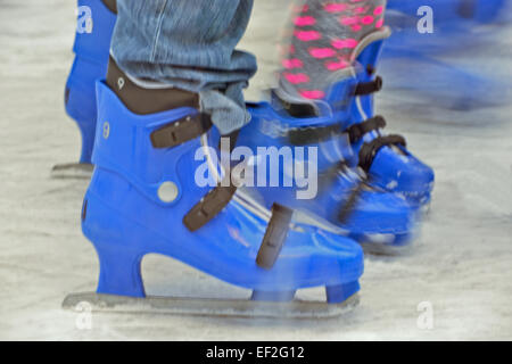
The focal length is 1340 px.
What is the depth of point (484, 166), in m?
1.841
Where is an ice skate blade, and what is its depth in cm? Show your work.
Pixel: (208, 306)
Endpoints: (63, 304), (352, 308)
Size in the image = √((352 − 63)² + (308 − 304)²) = 289 px
Actual size ≈ 29.1 cm
Depth = focal length × actual size / size in the image = 1340 × 29.1 / 289 = 134.9 cm
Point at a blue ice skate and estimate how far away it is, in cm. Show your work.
Pixel: (199, 218)
Endpoints: (92, 159), (349, 300)
Size in the image = √((349 − 92)² + (300 − 159)²) = 293 px
Actual size ≈ 29.2 cm
Depth = focal length × actual size / size in the image = 1340 × 29.2 / 293 = 133.5 cm
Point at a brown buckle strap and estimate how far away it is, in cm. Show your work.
Pixel: (274, 237)
Endpoints: (264, 269), (283, 206)
Size in the image = √((283 − 264)² + (269 − 206)²) = 66 px
Actual size ≈ 6.6 cm
Depth = focal length × actual size / size in the image = 1340 × 6.6 / 66 = 134.0 cm
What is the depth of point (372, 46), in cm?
161.1
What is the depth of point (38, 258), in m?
1.489
